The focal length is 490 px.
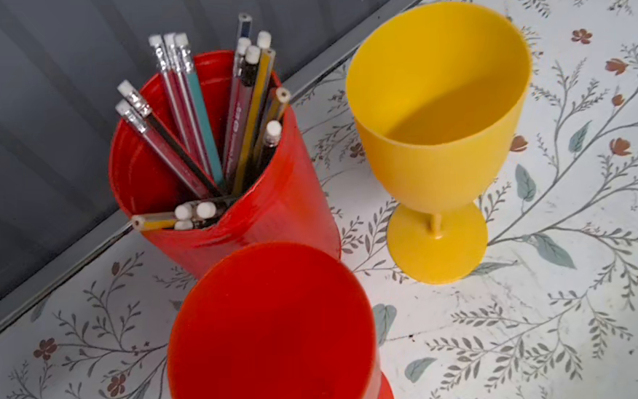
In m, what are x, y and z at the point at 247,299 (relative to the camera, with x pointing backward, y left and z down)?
(-0.224, 0.033, 0.044)

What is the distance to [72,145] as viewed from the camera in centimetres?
40.8

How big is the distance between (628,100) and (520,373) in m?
0.227

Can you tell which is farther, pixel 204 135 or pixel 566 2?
pixel 566 2

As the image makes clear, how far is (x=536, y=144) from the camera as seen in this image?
1.281ft

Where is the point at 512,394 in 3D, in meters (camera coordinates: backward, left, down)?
(-0.309, -0.125, 0.119)

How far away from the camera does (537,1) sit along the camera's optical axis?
0.458 metres

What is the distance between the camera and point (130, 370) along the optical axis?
0.373 m

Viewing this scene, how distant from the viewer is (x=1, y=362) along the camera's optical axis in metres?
0.400

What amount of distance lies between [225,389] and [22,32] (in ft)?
0.883

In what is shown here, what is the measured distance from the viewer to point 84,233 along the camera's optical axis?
472 mm

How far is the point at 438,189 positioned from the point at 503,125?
0.144ft

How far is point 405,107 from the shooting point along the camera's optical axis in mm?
282

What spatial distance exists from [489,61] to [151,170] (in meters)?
0.199

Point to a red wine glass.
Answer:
[268,354]

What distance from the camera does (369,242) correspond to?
38.1 centimetres

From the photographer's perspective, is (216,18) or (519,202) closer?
(519,202)

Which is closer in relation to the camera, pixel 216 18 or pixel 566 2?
pixel 216 18
